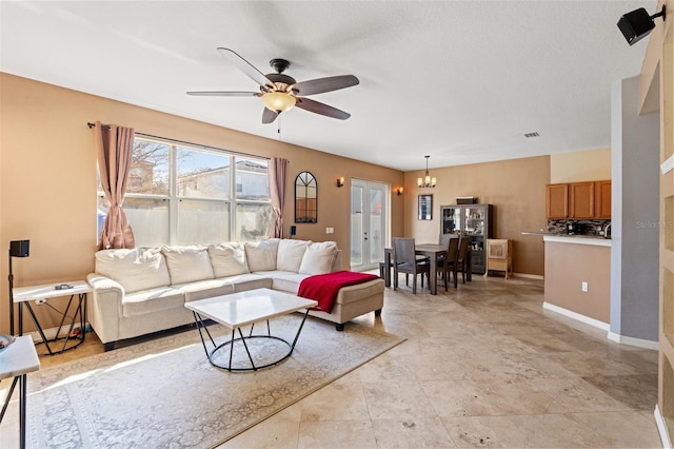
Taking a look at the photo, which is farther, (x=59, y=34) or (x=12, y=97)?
(x=12, y=97)

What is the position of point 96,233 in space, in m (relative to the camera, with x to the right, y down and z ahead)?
(-2.76, 0.10, 3.62)

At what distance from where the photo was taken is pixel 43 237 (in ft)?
10.7

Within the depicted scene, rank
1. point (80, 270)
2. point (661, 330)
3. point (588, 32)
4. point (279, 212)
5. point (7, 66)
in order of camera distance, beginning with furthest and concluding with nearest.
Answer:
1. point (279, 212)
2. point (80, 270)
3. point (7, 66)
4. point (588, 32)
5. point (661, 330)

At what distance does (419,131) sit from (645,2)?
2.95 m

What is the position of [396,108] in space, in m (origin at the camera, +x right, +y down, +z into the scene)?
(0.73, -1.44, 3.89)

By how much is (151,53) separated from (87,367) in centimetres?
272

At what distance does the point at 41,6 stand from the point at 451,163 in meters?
7.30

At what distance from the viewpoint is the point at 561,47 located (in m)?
2.56

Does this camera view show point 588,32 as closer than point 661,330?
No

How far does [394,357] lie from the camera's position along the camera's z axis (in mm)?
2893

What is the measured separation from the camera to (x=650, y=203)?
3.03m

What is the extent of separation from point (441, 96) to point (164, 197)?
3.72 meters

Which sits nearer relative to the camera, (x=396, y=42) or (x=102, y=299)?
(x=396, y=42)

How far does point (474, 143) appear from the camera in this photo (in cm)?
568

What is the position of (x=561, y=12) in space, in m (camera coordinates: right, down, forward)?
(1.51, -1.43, 2.12)

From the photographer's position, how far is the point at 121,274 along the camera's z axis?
3.41 meters

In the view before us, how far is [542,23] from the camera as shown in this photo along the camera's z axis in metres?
2.25

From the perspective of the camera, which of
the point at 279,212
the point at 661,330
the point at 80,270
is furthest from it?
the point at 279,212

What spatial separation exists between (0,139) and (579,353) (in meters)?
5.89

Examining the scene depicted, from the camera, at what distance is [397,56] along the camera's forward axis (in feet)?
8.81

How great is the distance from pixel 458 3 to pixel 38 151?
13.4 feet

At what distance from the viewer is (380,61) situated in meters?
2.78
